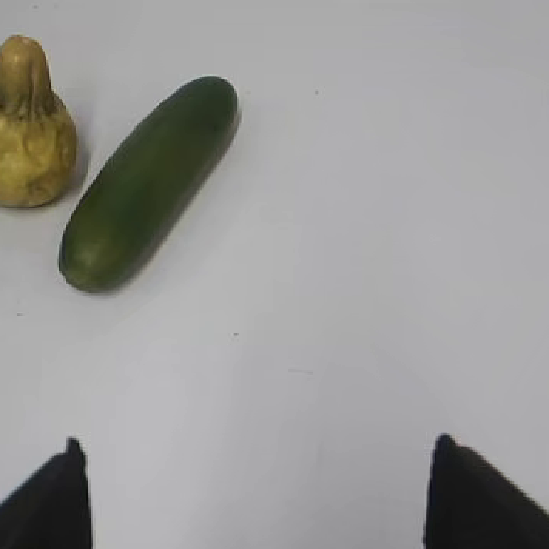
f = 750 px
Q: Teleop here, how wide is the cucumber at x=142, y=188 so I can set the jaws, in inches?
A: I'd estimate 1.9 in.
